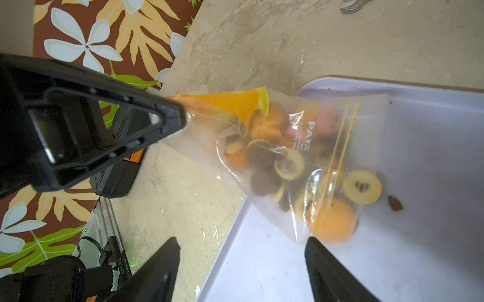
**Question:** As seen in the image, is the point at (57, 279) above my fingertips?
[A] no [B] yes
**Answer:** [A] no

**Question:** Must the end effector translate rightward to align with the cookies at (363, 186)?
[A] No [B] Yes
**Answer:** [B] Yes

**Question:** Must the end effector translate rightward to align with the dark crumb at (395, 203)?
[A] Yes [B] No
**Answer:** [A] Yes

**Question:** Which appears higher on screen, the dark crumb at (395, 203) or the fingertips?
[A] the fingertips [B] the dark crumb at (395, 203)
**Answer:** [B] the dark crumb at (395, 203)

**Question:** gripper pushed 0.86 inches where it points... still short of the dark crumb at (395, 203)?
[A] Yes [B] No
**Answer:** [A] Yes

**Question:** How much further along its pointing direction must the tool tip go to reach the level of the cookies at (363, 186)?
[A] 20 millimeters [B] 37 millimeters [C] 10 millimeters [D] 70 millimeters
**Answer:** [D] 70 millimeters

